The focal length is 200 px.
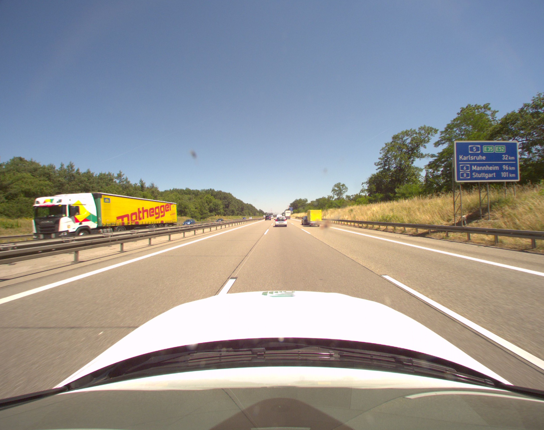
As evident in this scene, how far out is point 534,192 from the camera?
37.2 ft

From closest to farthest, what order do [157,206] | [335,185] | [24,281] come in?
[24,281] → [157,206] → [335,185]

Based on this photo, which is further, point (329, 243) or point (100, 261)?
point (329, 243)

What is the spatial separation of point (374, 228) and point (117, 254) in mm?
21150

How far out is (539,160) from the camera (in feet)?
71.1

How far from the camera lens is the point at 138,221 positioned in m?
22.2

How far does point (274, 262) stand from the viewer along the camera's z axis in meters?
6.64

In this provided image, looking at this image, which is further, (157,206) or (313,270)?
(157,206)

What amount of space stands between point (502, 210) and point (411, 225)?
194 inches

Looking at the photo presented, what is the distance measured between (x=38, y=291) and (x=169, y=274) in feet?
8.00

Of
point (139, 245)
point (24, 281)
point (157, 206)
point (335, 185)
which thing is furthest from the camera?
point (335, 185)

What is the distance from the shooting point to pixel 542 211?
383 inches

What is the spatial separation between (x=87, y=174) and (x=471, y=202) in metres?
74.1

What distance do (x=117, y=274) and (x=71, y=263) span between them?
310 cm

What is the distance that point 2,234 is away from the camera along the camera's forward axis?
68.4ft

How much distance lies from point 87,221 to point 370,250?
20719mm

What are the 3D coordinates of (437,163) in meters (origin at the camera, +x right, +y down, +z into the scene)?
(22.56, -6.89, 28.39)

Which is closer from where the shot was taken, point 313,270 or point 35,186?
point 313,270

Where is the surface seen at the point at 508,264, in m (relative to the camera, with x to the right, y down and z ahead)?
(6.85, 1.48, 6.00)

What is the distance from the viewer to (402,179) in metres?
44.8

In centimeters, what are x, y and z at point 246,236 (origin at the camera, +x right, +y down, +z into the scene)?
(-214, 168, 1509)

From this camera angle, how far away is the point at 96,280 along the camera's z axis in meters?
5.04

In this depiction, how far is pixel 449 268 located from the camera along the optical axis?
5.58 metres
